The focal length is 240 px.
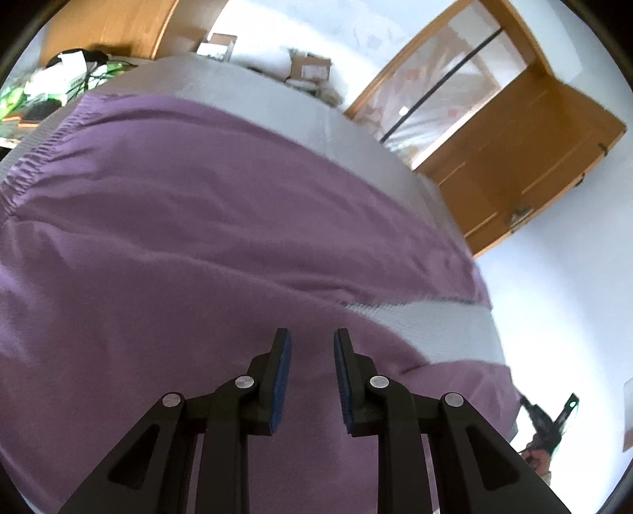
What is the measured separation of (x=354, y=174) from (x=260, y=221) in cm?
19.7

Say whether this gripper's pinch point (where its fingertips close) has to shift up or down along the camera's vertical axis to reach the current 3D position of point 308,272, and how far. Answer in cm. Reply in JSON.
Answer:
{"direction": "up", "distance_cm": 3.4}

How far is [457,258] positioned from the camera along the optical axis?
428mm

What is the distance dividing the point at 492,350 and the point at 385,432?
0.44m

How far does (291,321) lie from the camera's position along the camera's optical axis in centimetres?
14.0

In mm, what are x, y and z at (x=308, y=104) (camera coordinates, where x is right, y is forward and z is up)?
(-14, 428, 353)

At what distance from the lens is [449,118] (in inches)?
55.22

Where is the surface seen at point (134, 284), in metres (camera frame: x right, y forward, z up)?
(-0.095, 0.102, -0.006)

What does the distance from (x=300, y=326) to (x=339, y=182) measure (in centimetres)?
20.9

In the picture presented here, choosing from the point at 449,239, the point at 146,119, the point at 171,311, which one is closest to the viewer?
the point at 171,311

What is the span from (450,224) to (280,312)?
0.56m

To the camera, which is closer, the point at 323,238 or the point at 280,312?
the point at 280,312

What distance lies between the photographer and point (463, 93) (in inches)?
47.14

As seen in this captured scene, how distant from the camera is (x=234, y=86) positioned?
12.05 inches

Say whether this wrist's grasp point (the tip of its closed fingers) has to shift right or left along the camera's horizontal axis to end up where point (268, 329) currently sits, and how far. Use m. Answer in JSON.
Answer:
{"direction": "left", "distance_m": 0.026}

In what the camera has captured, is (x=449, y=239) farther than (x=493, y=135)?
No

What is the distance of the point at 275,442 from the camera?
10.1cm

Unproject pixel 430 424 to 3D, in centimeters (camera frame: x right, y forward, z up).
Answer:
(3.8, 6.2, -5.0)

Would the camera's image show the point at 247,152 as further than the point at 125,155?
Yes

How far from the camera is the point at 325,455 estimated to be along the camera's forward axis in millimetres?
109

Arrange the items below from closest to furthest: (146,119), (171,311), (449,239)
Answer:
(171,311) → (146,119) → (449,239)

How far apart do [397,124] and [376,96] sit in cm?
29.7

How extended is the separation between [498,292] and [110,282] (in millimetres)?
1554

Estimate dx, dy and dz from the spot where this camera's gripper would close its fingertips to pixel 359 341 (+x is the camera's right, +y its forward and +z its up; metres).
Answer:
(0.031, 0.032, -0.014)

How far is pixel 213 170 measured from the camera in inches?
6.99

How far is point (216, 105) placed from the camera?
244 millimetres

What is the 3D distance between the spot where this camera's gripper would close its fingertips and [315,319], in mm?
19
